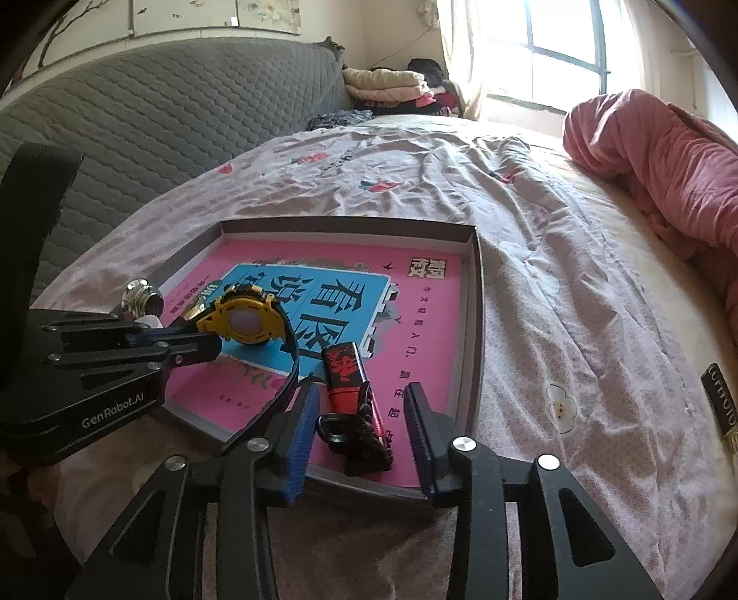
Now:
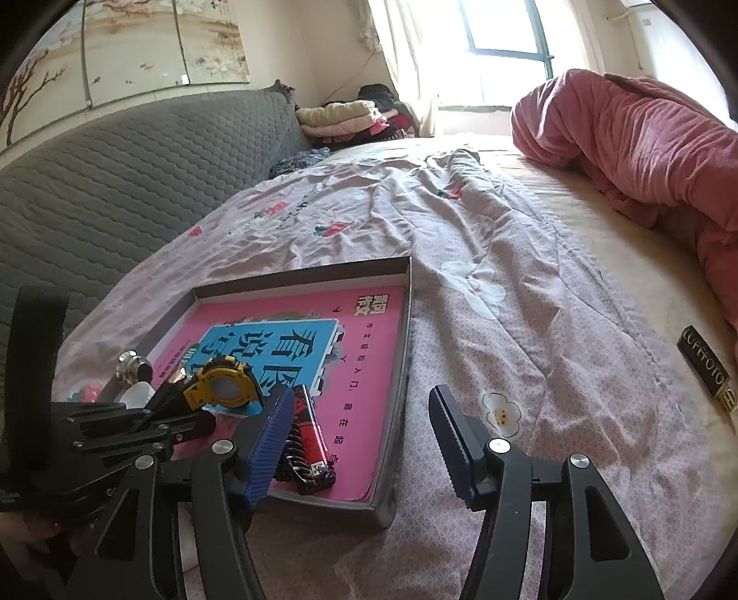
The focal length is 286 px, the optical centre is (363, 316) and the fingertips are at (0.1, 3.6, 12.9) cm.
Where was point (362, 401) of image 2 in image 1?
[421, 371]
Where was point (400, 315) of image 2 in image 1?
[459, 285]
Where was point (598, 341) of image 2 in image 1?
[644, 354]
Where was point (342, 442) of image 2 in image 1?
[398, 416]
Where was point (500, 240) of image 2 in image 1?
[556, 233]
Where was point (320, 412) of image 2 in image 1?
[372, 377]
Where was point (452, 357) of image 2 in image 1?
[516, 339]
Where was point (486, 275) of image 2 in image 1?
[541, 264]
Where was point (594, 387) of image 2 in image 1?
[640, 398]
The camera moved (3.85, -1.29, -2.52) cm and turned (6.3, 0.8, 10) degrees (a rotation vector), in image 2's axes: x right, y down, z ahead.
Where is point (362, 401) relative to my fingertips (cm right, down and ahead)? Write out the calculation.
Match in image 1: (421, 371)
Lens distortion: small
Corrected for the turn = (421, 371) rotated by (-6.3, -0.8, -10) degrees = (430, 393)
Parallax in x = 430 - 362 = 68 px
Pixels from centre = 430 - 363 = 67 px
Depth = (focal length * move right - pixels from centre * move ahead) / parallax = (286 * 3.85 - 67 * (-2.52)) / 68 = (1101.1 - (-168.84)) / 68 = 1269.94 / 68 = 18.7 cm
Right of the camera = (x - centre x) * depth / focal length = (362 - 363) * 18.7 / 286 = -0.1 cm
Down from the camera = (y - centre y) * depth / focal length = (401 - 316) * 18.7 / 286 = 5.6 cm
From the fingertips = (right, down, depth) - fingertips = (-0.1, 5.6, 18.7) - (0.1, 3.6, 12.9) = (-0.2, 2.0, 5.8) cm
Is that point where the fingertips would close? no
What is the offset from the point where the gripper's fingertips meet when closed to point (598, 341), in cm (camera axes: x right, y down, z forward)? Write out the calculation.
Match in image 1: (644, 354)
Lens distortion: too large to triangulate
Depth ~ 16.7 cm
Right of the camera ~ 18.5 cm
Down from the camera ~ 1.9 cm
From the fingertips = (right, down, depth) - fingertips = (18.5, 1.9, 16.7) - (0.1, 3.6, 12.9) = (18.4, -1.7, 3.8) cm
Is that point where the fingertips would close? no
